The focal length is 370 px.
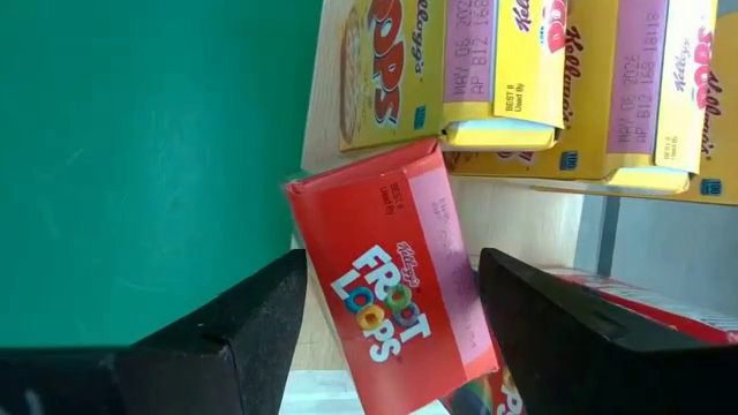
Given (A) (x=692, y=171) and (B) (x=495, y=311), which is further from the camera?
(A) (x=692, y=171)

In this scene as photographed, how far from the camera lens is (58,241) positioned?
12.02 inches

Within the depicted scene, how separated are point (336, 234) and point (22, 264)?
342 mm

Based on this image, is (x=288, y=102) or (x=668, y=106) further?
(x=288, y=102)

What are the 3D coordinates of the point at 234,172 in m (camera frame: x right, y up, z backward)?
(-0.121, 0.031, -0.339)

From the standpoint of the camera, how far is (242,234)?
34.5 centimetres

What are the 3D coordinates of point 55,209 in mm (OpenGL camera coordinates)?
(-255, -3, -303)

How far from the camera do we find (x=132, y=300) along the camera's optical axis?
1.062 feet

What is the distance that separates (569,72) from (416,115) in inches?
2.37

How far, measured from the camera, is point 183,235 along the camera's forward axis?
0.331 m

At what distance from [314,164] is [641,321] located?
0.562 feet

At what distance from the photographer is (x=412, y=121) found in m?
0.118

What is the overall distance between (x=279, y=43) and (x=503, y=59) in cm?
29.3

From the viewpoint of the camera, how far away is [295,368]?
0.216m

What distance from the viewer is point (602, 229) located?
4.873ft

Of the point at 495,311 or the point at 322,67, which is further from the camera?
the point at 322,67

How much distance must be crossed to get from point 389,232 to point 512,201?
0.176 meters

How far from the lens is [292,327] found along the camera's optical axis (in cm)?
9.0

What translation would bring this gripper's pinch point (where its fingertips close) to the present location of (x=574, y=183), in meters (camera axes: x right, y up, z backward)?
(0.065, 0.027, -0.027)

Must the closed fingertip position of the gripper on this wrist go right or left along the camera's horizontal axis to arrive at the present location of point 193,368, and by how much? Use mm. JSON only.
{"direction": "left", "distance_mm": 34}

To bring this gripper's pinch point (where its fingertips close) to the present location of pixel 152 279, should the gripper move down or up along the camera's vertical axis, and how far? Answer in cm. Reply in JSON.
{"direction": "down", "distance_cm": 4.6}

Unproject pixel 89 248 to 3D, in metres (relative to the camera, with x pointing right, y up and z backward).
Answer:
(-0.234, -0.035, -0.312)

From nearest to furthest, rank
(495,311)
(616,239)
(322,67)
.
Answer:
(495,311) < (322,67) < (616,239)

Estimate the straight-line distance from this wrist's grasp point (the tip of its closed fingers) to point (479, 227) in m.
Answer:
0.146

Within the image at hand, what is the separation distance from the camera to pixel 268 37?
13.32 inches

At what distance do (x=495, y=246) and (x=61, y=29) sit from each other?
36.9cm

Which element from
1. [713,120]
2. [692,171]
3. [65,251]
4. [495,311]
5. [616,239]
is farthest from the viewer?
[616,239]
